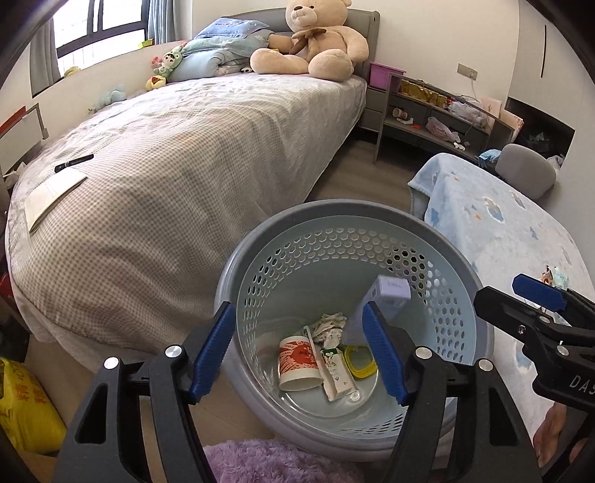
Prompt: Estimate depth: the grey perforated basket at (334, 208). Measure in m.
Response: approximately 0.264 m

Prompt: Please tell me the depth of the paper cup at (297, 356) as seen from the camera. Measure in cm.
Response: approximately 32.9 cm

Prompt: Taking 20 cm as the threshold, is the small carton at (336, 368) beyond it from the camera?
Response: yes

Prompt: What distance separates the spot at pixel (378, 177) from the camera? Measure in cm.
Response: approximately 119.3 cm

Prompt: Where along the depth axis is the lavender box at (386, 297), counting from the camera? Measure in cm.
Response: approximately 25.6 cm

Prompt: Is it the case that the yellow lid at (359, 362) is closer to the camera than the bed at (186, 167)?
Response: no

